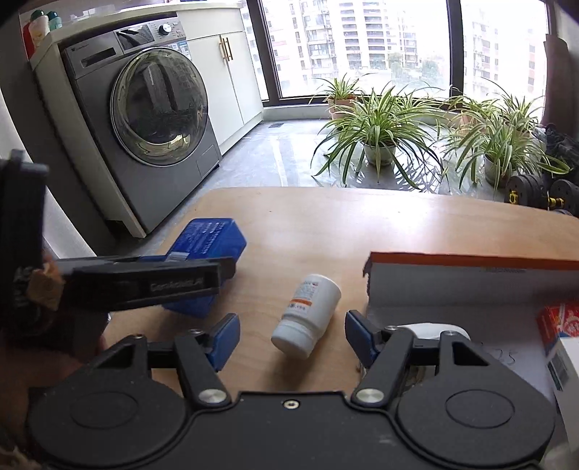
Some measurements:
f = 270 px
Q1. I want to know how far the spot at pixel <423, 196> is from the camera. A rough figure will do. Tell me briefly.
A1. Looks like 11 inches.

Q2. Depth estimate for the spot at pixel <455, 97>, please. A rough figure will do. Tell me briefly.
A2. Approximately 44 inches.

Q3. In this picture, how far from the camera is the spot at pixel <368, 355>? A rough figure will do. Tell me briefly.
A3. About 4 inches from the camera.

